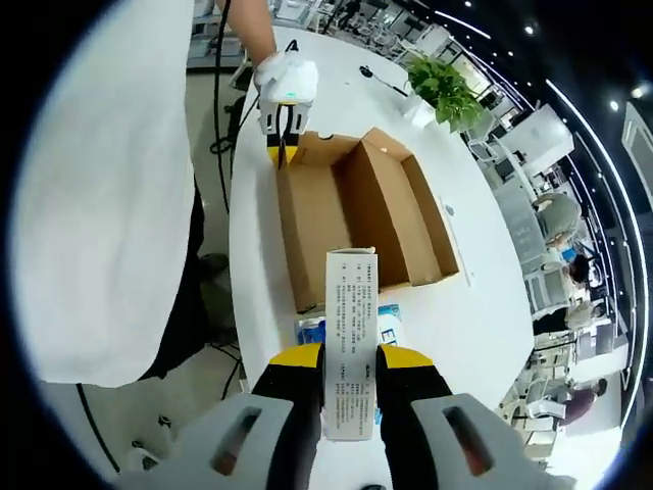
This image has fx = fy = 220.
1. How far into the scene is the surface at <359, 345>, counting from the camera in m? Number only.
0.103
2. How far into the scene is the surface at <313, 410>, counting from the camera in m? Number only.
0.064
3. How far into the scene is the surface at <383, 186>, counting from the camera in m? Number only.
0.371
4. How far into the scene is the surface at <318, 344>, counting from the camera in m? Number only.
0.102
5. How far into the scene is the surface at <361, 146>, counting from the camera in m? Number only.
0.381
